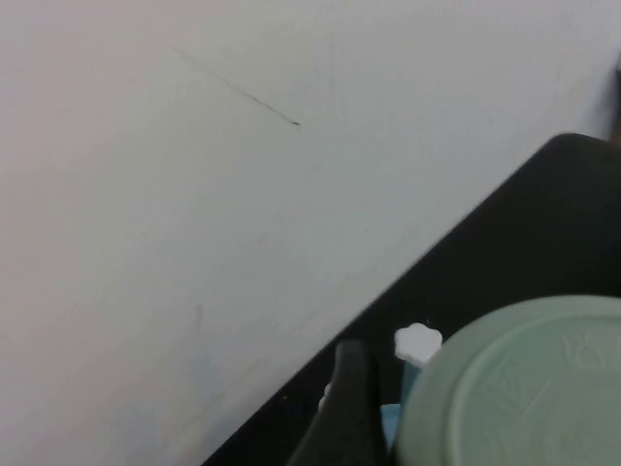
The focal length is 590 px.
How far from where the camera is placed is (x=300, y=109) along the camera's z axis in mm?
406

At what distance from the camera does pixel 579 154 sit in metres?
0.769

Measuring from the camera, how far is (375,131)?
0.479 metres

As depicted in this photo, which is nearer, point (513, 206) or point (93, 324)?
point (93, 324)

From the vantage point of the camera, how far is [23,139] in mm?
279

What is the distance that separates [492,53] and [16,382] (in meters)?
0.487

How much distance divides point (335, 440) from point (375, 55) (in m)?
0.403

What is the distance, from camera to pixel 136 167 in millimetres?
328

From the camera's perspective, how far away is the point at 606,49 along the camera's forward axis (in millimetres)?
782

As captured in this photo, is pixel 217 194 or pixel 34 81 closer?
pixel 34 81

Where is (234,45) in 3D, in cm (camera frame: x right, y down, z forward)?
(-4.6, -11.4, 34.8)

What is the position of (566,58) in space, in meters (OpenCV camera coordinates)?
(0.297, -0.212, 0.699)

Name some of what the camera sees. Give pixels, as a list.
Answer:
- cup (520, 388)

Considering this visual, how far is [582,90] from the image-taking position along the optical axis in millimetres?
775

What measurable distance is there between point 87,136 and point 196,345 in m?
0.174

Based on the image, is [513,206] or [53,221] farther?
[513,206]

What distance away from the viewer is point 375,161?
0.495 m
